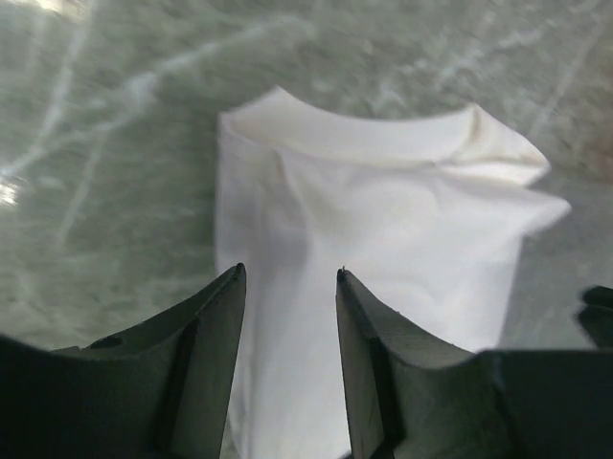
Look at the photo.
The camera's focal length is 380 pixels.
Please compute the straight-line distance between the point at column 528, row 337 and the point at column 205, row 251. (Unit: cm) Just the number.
40.1

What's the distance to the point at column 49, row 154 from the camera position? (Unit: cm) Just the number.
15.7

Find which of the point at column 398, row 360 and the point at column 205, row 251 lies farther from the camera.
point at column 205, row 251

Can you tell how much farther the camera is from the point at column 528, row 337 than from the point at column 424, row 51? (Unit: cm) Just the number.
20.5

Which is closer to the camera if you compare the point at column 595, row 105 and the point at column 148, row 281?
point at column 148, row 281

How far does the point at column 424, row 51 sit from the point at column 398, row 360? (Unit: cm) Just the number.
21.7

